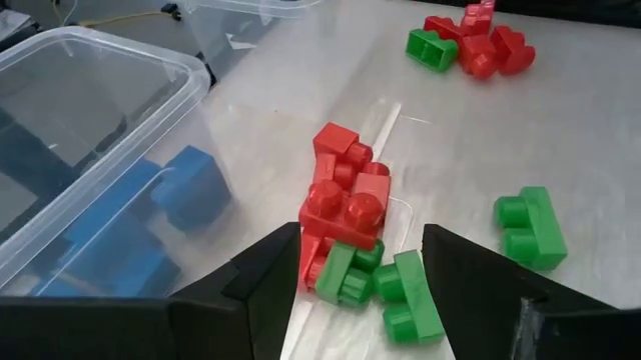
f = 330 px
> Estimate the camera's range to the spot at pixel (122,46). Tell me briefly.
The camera sees the spot at pixel (122,46) at a depth of 26 centimeters.
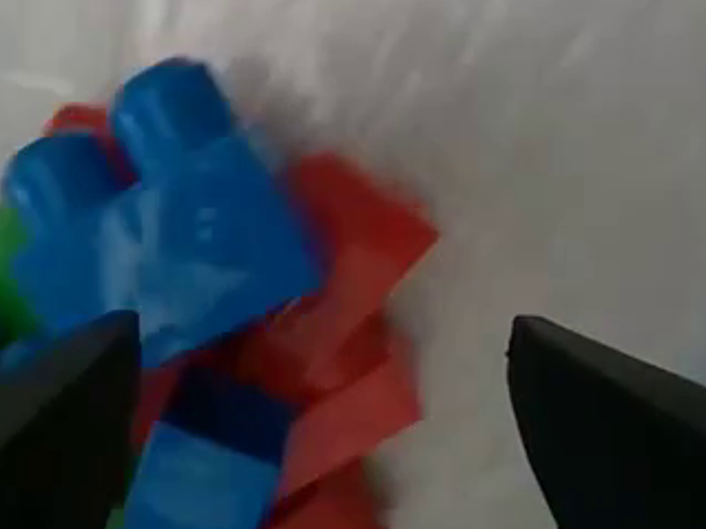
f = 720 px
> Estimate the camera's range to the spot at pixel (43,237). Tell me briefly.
The camera sees the spot at pixel (43,237) at a depth of 15 centimeters.
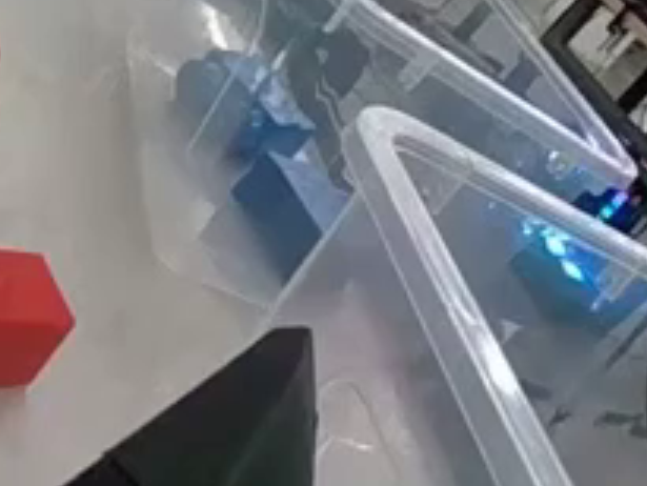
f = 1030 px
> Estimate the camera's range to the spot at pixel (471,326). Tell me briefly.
The camera sees the spot at pixel (471,326) at a depth of 21 centimeters.
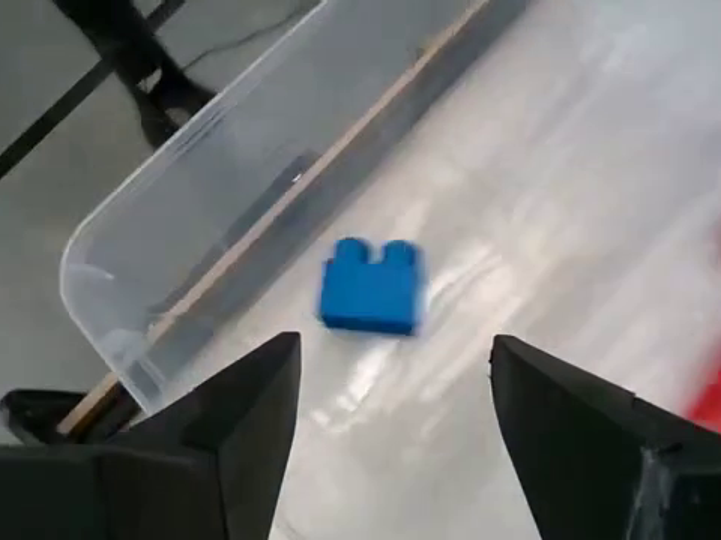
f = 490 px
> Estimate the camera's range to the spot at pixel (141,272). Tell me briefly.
The camera sees the spot at pixel (141,272) at a depth of 24 centimeters.
